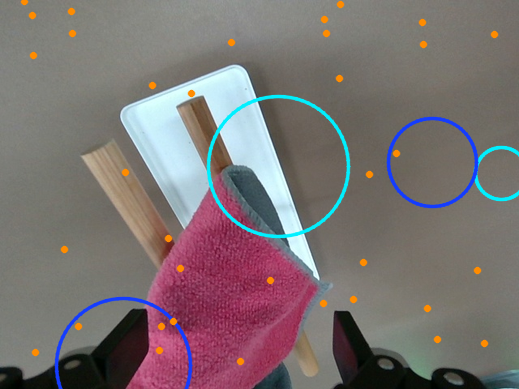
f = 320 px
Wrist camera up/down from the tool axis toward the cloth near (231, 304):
up
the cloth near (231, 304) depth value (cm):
15
